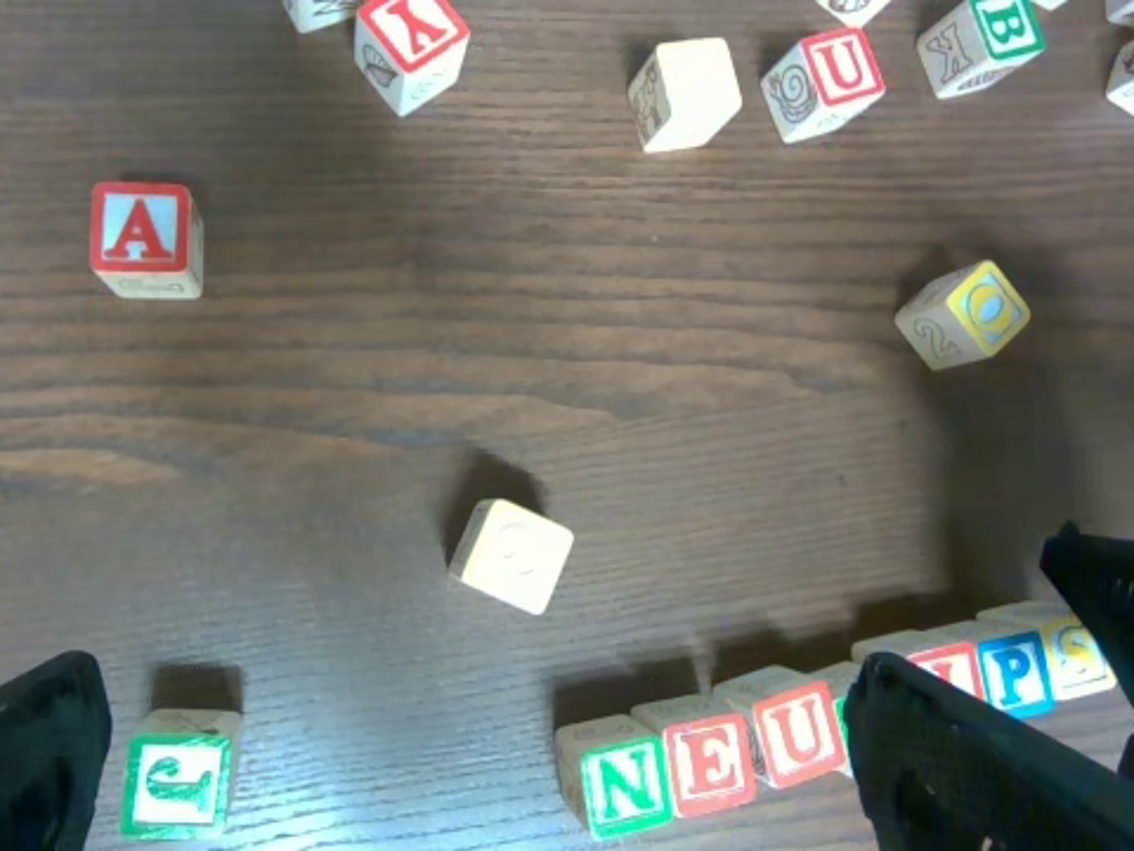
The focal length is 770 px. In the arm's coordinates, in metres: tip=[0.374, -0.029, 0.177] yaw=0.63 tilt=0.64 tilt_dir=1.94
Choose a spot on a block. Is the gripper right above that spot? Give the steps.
Block: at (147, 242)
Spot straight below the gripper: (366, 598)
Error right in the picture ≈ -0.077 m
Error up in the picture ≈ 0.114 m
Picture right, in the arm's axes = (cos(yaw), sin(yaw)) = (cos(0.63), sin(0.63)) = (0.808, 0.589)
Picture up, in the arm's axes = (-sin(yaw), cos(yaw)) = (-0.589, 0.808)
Move = error right × picture right + error up × picture up = -0.077 × (0.808, 0.589) + 0.114 × (-0.589, 0.808) = (-0.129, 0.047) m
Target = tip + move = (0.374, -0.029) + (-0.129, 0.047) = (0.245, 0.018) m
Length of the move = √((-0.129)² + 0.047²) = 0.137 m
Lined up (within 0.02 m)? 0.137 ≥ 0.02, so no
